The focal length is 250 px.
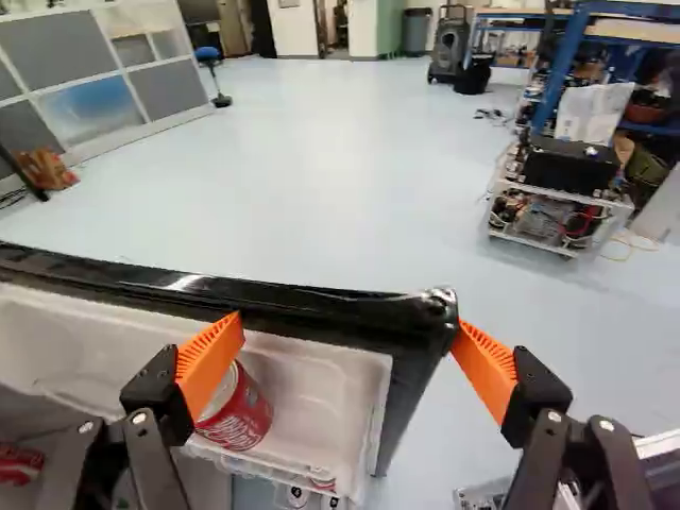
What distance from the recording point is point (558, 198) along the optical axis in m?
1.114

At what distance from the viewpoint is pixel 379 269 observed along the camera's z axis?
4.162 ft

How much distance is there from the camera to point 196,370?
12.2cm

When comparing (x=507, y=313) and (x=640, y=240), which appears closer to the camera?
(x=507, y=313)

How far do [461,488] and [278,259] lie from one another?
114.9cm

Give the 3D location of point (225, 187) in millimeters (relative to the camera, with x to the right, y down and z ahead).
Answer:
(-956, -600, 1942)

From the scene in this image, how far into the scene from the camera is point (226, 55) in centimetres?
634.8

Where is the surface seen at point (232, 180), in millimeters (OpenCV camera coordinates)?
(-946, -685, 2025)

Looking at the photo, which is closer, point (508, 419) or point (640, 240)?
point (508, 419)

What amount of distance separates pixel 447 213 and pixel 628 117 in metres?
1.223

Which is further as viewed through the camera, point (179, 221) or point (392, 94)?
point (392, 94)

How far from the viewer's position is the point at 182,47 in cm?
287.7

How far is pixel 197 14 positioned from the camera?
17.927 ft

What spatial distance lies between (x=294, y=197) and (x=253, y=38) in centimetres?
742.2

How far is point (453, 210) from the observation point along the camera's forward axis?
1588 mm

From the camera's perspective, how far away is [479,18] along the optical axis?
3.358 metres

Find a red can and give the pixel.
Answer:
[243, 417]

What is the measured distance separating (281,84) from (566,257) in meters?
5.065
